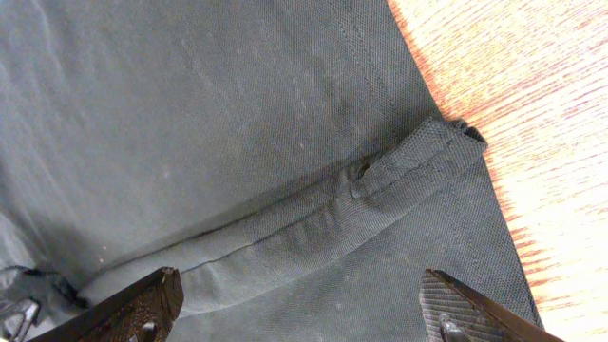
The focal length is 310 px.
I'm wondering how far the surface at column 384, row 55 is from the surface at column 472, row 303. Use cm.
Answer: approximately 9.9 cm
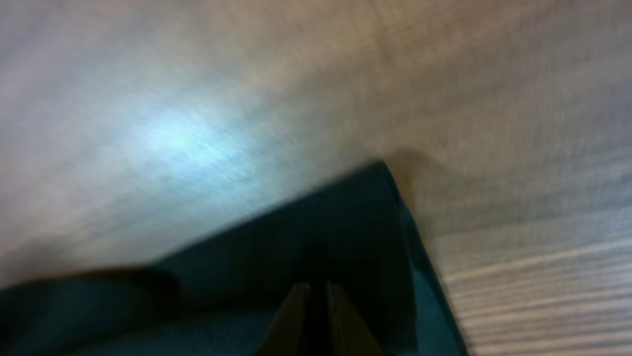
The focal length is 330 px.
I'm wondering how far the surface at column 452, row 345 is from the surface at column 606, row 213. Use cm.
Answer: approximately 11.3 cm
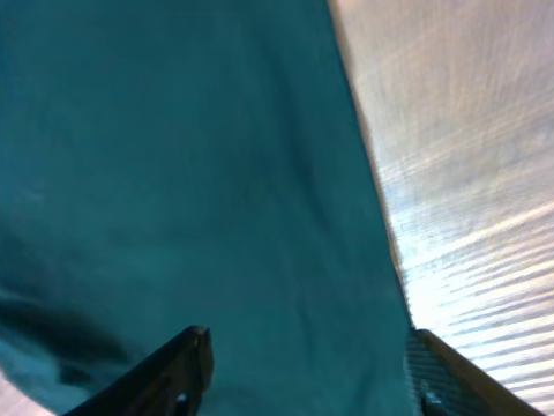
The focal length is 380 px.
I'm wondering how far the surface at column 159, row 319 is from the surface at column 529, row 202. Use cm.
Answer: approximately 27.0 cm
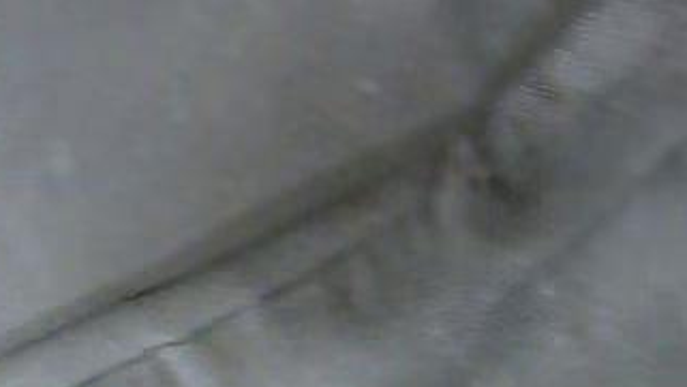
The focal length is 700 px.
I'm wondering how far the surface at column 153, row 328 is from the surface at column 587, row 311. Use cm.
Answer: approximately 12.9 cm
